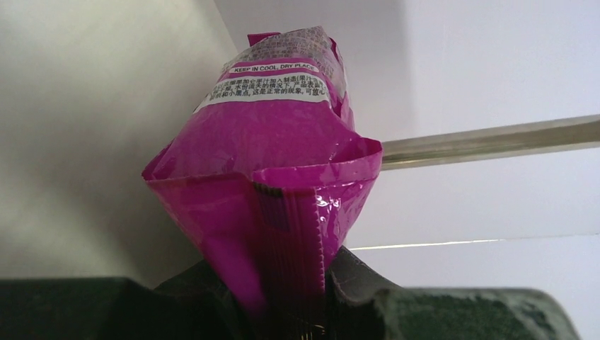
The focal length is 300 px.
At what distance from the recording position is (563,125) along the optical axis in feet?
0.743

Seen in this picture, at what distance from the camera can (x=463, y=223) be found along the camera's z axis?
53.2 centimetres

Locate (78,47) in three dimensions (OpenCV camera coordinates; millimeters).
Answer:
(-79, -44, 105)

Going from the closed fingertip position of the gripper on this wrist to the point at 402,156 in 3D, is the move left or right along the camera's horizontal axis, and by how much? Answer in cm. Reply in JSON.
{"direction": "right", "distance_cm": 8.9}

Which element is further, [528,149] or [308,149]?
[528,149]

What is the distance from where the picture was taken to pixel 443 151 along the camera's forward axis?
245 millimetres

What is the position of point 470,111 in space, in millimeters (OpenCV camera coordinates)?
(203, -75, 368)

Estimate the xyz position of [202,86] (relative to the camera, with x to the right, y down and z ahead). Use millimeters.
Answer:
(-60, -51, 178)

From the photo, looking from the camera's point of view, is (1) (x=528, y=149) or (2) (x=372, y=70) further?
(2) (x=372, y=70)

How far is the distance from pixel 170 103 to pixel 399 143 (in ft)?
0.596

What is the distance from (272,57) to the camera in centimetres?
10.2

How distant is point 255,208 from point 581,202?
1.973 feet

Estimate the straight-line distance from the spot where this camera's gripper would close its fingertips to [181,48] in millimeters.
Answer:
110

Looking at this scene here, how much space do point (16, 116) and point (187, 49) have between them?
0.100 metres

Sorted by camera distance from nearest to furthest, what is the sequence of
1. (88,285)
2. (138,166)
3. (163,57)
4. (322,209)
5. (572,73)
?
1. (88,285)
2. (322,209)
3. (138,166)
4. (163,57)
5. (572,73)

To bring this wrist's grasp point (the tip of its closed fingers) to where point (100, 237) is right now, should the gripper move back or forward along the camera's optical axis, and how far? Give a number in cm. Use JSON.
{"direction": "back", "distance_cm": 4.4}

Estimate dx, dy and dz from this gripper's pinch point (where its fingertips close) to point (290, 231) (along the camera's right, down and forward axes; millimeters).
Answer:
(5, -13, -85)

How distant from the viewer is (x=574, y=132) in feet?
0.729

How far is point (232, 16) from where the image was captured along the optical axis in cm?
31.0

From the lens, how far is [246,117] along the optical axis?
0.078m

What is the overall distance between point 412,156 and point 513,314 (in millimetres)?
232

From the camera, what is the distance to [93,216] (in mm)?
103

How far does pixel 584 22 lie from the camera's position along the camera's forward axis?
28.6 cm

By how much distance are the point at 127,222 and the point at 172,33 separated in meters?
0.101

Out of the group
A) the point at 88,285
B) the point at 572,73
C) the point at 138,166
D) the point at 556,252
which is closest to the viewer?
the point at 88,285

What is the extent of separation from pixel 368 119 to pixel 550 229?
0.412m

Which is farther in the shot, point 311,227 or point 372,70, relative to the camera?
point 372,70
